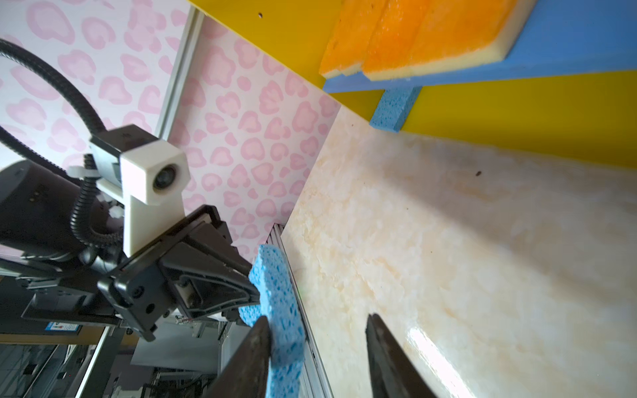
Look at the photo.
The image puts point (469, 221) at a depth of 0.26 m.
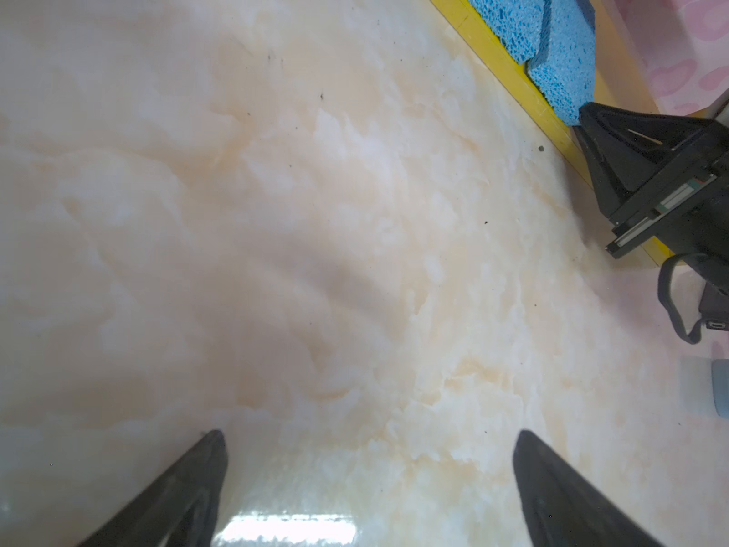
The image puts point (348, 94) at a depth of 0.15 m.
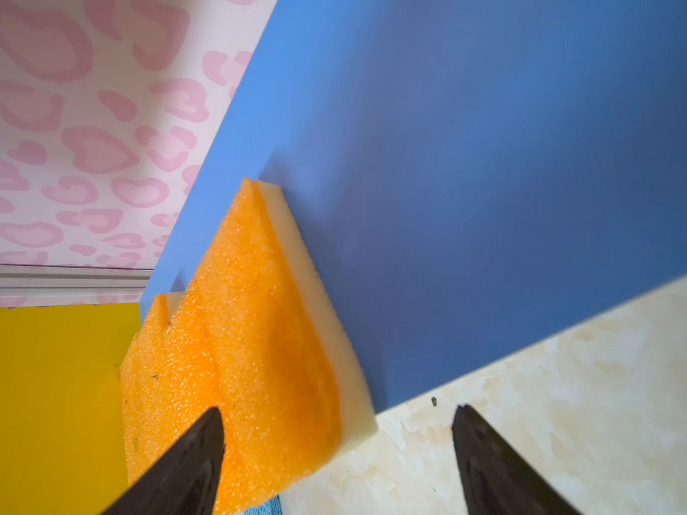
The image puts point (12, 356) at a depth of 0.25 m.
